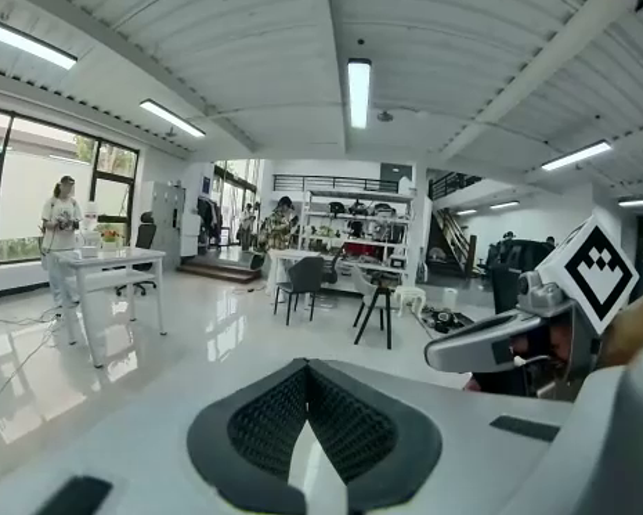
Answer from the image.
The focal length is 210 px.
**Question:** The surface at [202, 328] is how far from the camera? A rough figure will do.
**Answer:** 1.9 m.

**Question:** Tell me the distance between the surface at [168, 254] and the surface at [288, 362]. A rough figure will do.
**Answer:** 3.8 m.

**Question:** Report the depth value at the surface at [201, 169]. A rough figure will do.
**Answer:** 4.9 m.

**Question:** Tell me how far into the scene the surface at [168, 254] sits, measured from the camera. A rough figure will do.
**Answer:** 3.7 m.

